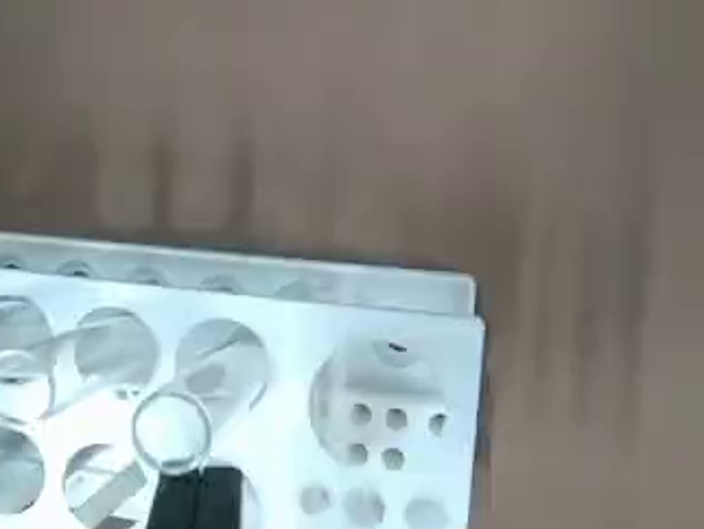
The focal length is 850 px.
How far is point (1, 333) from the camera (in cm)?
21.6
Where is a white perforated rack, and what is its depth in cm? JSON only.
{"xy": [53, 471], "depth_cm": 21.1}
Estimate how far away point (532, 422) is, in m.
0.28
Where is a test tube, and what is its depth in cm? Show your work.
Position in the image: (221, 366)
Opposite edges: (152, 466), (249, 331)
Size in pixels = sqrt((249 - 152)^2 + (466 - 331)^2) = 166 px
Real size: about 4.1 cm
Depth = focal length * real size / size in pixels = 850 * 4.1 / 166 = 21.0 cm
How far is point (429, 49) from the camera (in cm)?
28.2
